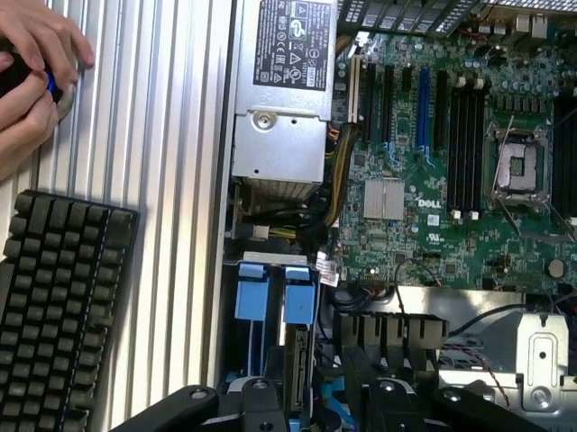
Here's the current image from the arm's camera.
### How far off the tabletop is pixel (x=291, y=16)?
16.4 cm

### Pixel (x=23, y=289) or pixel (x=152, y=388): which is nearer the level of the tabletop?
Pixel (x=152, y=388)

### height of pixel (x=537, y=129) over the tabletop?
1.6 cm

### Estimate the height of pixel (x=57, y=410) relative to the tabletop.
4.2 cm

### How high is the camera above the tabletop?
40.3 cm

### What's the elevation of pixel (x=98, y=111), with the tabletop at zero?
0.0 cm

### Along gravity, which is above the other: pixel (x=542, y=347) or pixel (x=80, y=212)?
Pixel (x=542, y=347)

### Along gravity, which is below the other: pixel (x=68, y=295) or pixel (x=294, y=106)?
Pixel (x=68, y=295)

